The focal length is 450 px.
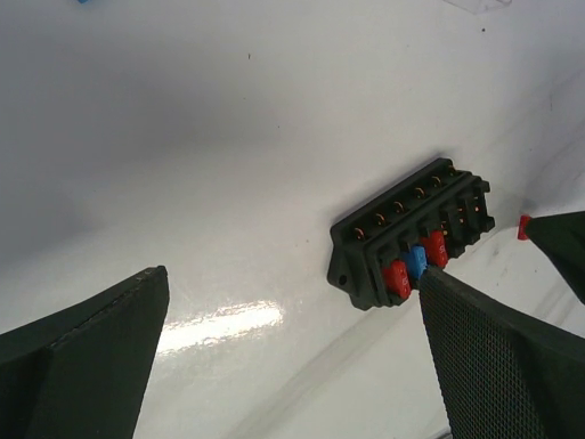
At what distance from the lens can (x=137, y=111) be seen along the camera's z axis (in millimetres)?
168

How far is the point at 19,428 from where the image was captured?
73mm

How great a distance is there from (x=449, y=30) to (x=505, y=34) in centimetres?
5.7

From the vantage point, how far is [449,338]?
0.121 meters

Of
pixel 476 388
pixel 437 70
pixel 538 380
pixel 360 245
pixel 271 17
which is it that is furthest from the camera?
pixel 437 70

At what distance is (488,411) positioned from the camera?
97mm

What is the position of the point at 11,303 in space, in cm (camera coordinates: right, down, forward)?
(-9.9, 3.0, 15.7)

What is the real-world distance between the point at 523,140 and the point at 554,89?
52 mm

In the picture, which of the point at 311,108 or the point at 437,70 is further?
the point at 437,70

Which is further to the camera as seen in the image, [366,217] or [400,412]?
[400,412]

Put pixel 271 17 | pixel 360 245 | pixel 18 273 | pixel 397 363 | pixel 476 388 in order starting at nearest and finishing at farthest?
pixel 476 388 → pixel 18 273 → pixel 271 17 → pixel 360 245 → pixel 397 363

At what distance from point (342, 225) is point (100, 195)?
0.115 metres

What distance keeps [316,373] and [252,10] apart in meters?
0.182

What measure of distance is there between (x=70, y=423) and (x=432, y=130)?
23.2 cm

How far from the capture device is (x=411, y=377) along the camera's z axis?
290 millimetres

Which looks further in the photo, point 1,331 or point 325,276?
point 325,276

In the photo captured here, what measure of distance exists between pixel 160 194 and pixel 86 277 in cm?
4.2

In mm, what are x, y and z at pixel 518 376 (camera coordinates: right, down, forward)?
(43, 30, 83)

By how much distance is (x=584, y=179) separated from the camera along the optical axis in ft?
1.244

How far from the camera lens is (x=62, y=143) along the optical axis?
0.514 ft

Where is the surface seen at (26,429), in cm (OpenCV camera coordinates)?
(-4.5, 3.6, 7.5)

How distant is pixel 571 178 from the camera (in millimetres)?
366

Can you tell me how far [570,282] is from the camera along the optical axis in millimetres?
288
